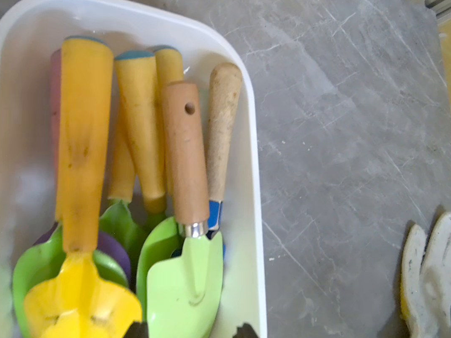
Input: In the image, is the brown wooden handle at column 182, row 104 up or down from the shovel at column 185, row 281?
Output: up
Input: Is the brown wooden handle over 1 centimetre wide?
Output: yep
